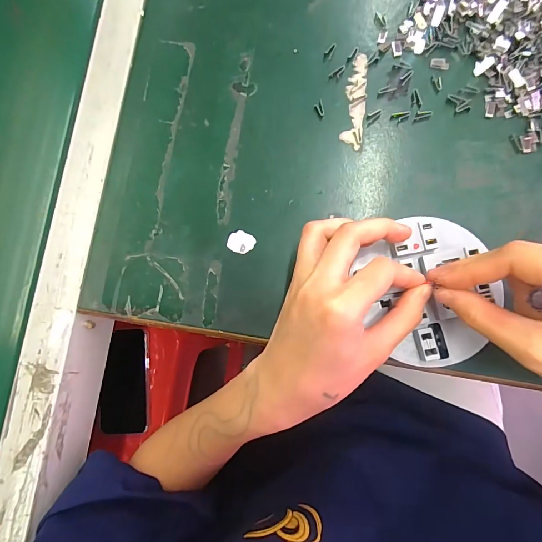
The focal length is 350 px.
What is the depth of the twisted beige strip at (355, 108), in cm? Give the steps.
Endpoints: (360, 53), (350, 145)
Physical span ≈ 7.5 cm
Span in the image = sqrt((360 - 350)^2 + (145 - 53)^2) = 93 px
Distance from the camera = focal length * physical span / span in the image = 350 * 7.5 / 93 = 28.2 cm
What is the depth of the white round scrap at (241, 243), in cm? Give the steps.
Endpoints: (228, 236), (253, 248)
Physical span ≈ 2.2 cm
Span in the image = sqrt((253 - 228)^2 + (248 - 236)^2) = 28 px
Distance from the camera = focal length * physical span / span in the image = 350 * 2.2 / 28 = 27.5 cm
